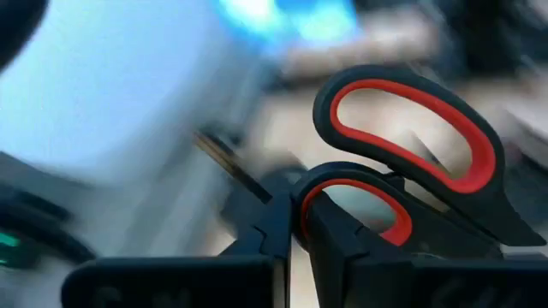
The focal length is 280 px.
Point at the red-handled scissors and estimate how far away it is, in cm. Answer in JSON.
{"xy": [473, 195], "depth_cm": 9.7}
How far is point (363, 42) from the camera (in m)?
0.52
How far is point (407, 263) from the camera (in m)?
0.04
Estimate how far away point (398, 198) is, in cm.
10.1
